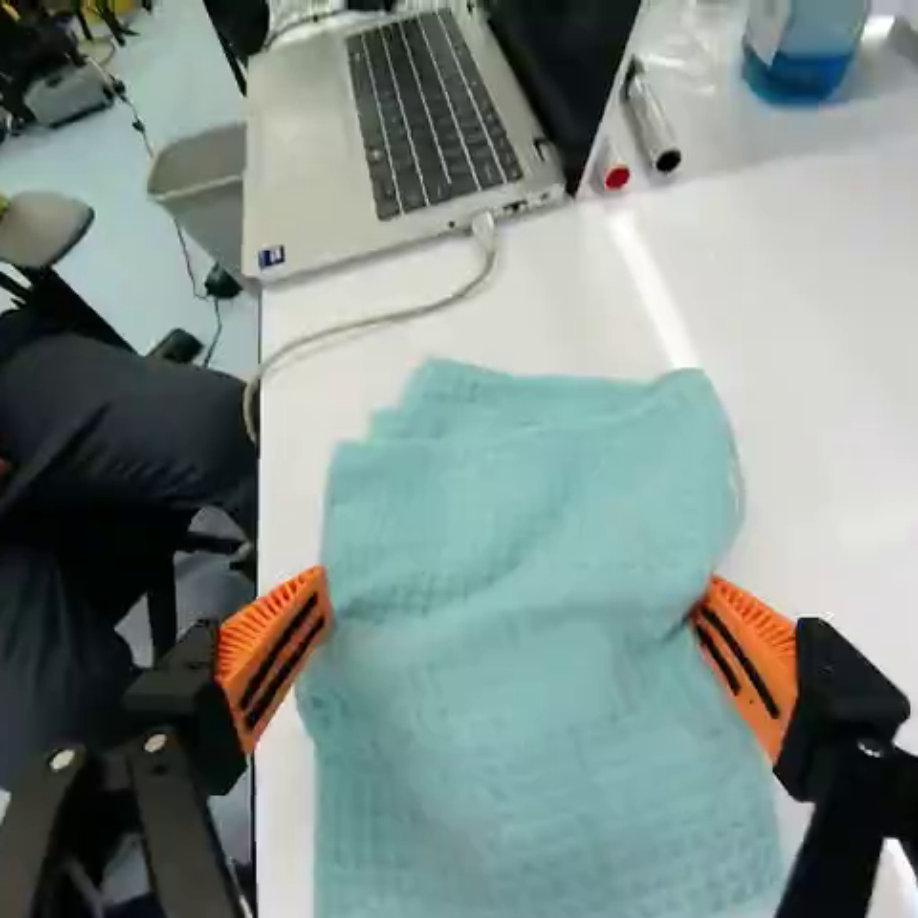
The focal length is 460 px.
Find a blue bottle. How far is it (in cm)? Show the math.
Position in the image: (802, 43)
Edges: (744, 51), (855, 51)
Size in pixels = 855 - 744 = 111 px
Actual size ≈ 7.1 cm
Depth = focal length * actual size / size in pixels = 460 * 7.1 / 111 = 29.4 cm
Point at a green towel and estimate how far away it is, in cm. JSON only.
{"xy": [534, 754], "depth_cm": 15.6}
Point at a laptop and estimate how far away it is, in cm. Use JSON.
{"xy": [402, 125], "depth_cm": 35.5}
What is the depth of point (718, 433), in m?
0.198
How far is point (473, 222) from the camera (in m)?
0.301
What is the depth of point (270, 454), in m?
0.258
